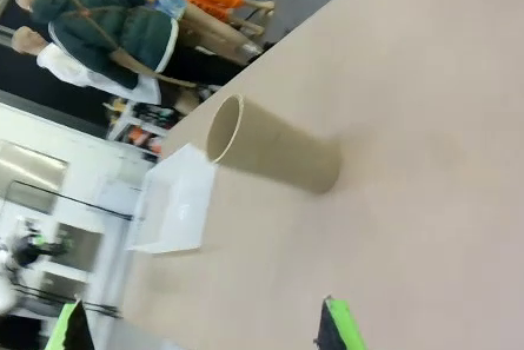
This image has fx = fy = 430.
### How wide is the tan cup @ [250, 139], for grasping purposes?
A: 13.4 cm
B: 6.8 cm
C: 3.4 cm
B

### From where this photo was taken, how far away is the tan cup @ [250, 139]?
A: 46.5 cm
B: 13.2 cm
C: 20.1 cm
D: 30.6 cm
A

